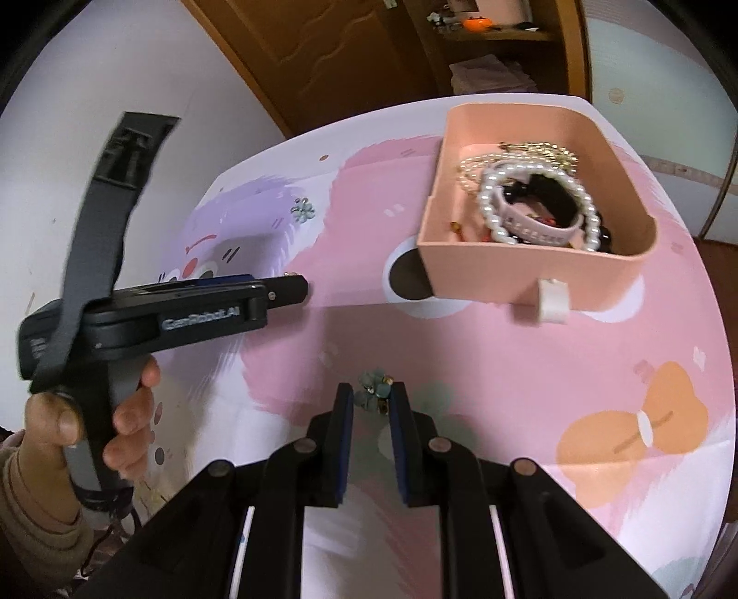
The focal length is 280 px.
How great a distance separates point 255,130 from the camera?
108.5cm

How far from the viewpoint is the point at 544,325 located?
133 millimetres

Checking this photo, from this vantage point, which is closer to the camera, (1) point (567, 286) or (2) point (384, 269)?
(1) point (567, 286)

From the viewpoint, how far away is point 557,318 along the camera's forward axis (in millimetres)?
108

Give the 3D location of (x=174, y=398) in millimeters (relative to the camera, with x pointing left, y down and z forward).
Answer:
(189, 78, 218)

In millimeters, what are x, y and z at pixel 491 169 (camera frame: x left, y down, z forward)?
(-71, -86, 137)

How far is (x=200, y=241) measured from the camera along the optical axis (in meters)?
0.341

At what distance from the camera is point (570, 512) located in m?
0.045

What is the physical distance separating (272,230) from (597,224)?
27.6 centimetres

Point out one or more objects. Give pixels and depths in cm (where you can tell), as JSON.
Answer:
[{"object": "pink jewelry box", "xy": [531, 272], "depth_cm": 11.6}, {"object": "pearl bracelet", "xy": [534, 207]}, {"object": "teal flower clip", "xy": [374, 390], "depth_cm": 11.6}]

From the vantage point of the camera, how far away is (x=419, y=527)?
0.362 feet

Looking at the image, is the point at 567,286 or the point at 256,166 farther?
the point at 256,166

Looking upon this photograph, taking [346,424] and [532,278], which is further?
[532,278]

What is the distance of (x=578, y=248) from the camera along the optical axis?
0.138 m

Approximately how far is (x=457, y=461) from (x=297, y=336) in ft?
0.480

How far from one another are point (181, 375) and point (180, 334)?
0.603 ft

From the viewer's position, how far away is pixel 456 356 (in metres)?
0.145

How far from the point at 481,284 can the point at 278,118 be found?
1572 mm
